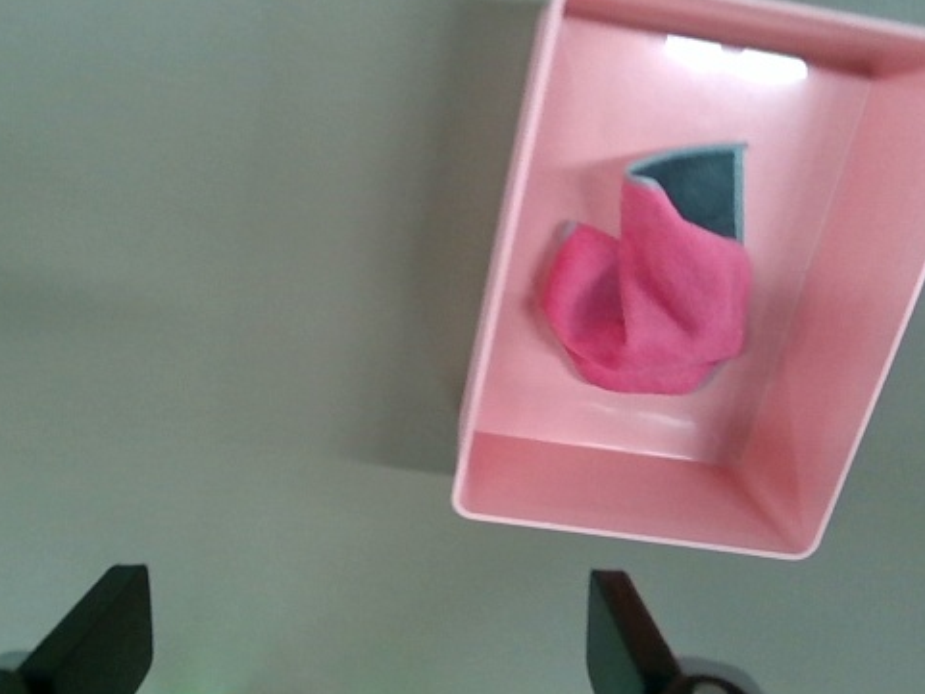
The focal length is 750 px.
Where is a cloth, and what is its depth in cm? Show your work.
Location: (650, 306)
Endpoints: (646, 160), (646, 391)
Size in the image = 391 − 160 = 231 px
Actual size ≈ 15.7 cm
Depth = focal length × actual size / size in the image = 750 × 15.7 / 231 = 51.0 cm
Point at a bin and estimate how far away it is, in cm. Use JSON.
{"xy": [650, 508], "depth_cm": 50.2}
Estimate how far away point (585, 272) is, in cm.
49.9
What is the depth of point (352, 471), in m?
0.567
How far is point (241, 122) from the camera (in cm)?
48.2
